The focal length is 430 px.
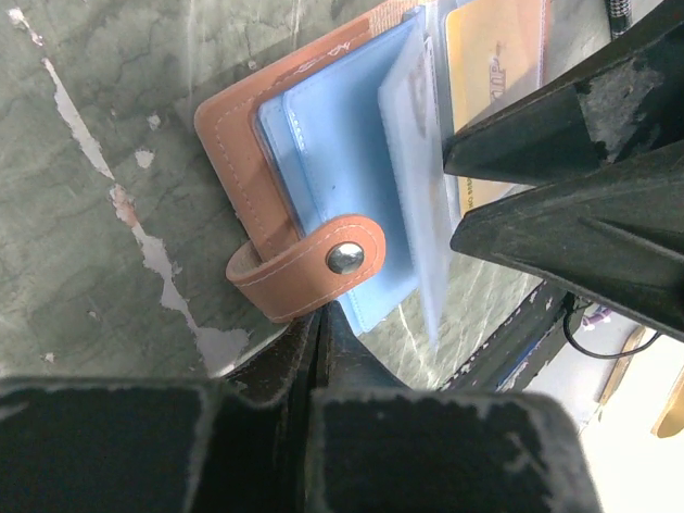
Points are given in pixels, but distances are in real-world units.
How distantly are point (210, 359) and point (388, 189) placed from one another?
3.06 inches

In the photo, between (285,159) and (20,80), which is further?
(285,159)

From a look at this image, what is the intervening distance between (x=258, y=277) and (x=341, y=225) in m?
0.02

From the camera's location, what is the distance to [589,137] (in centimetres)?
15.0

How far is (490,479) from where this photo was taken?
3.0 centimetres

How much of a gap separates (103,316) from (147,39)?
0.07 meters

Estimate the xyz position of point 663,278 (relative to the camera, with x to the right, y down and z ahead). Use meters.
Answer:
(0.096, 0.007, 0.126)

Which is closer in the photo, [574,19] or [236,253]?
[236,253]

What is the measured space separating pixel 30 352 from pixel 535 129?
6.45 inches

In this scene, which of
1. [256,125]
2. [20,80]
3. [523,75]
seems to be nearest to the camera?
[20,80]

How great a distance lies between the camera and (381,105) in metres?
0.12

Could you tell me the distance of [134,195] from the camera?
9.9 centimetres

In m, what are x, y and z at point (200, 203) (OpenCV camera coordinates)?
(-0.037, -0.014, 0.111)

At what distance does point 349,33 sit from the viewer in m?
0.12

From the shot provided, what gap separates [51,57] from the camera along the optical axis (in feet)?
0.26

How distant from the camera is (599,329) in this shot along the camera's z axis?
1.730ft

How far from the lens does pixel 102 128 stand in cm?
9.0

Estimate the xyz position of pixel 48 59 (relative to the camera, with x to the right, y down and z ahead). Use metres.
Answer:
(-0.056, -0.037, 0.080)

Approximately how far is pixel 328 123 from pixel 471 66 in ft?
0.23

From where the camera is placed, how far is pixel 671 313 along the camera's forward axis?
125mm

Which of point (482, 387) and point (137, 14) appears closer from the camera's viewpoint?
point (137, 14)

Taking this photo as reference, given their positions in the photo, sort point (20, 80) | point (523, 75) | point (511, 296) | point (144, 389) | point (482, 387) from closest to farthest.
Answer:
point (144, 389), point (20, 80), point (523, 75), point (511, 296), point (482, 387)

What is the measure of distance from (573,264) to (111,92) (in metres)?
0.13
